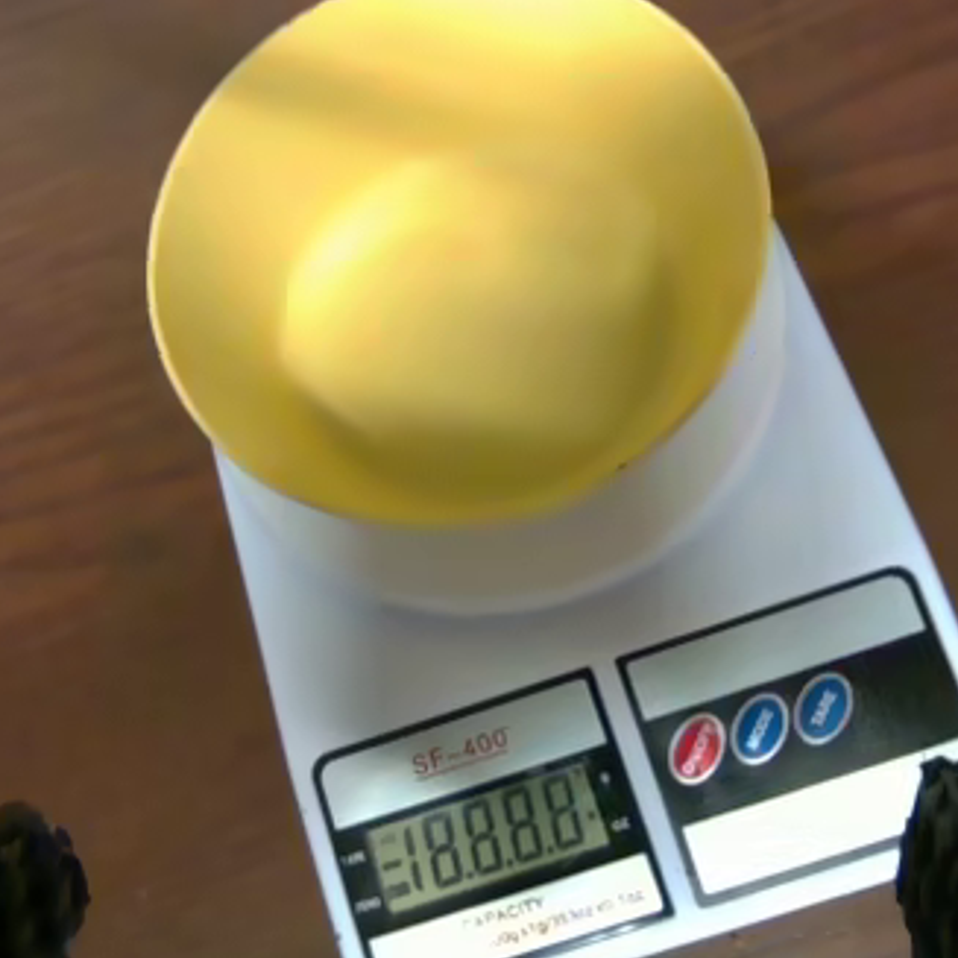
Tell me the sideways distance I'd have to cover to line up with the scale @ 856,522.
Options: right 0.084 m | left 0.084 m
right 0.084 m
Estimate how far from the lens the scale @ 856,522 is.
Options: 0.213 m | 0.112 m
0.213 m
